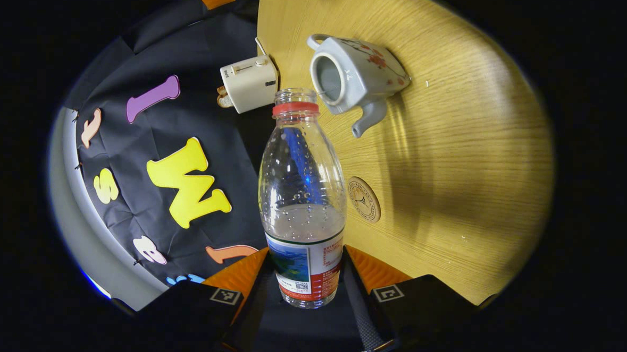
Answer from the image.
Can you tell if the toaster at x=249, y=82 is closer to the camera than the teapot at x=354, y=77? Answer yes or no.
no

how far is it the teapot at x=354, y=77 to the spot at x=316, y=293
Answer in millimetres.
178 mm

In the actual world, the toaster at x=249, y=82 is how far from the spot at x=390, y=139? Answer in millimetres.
351 mm

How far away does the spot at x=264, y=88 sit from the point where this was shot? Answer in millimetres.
380 mm

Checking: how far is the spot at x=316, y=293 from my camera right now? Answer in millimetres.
102 mm

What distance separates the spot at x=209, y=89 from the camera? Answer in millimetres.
459 mm

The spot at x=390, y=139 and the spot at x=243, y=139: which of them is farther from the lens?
the spot at x=243, y=139

